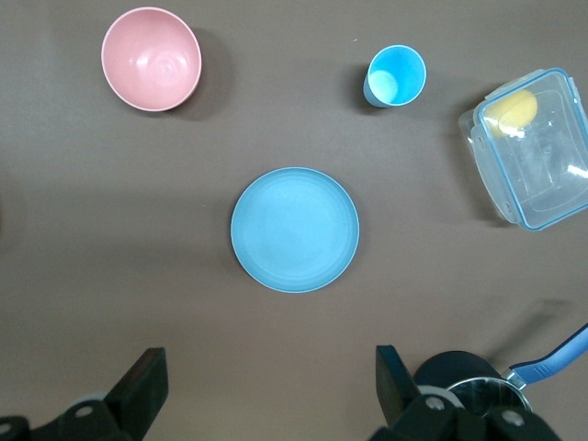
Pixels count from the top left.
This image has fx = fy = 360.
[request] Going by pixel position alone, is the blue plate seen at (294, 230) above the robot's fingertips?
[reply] Yes.
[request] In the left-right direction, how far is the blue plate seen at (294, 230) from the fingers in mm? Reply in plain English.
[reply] Looks like 12 millimeters right.
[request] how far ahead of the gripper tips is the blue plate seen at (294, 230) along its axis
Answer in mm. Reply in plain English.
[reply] Roughly 408 millimeters.
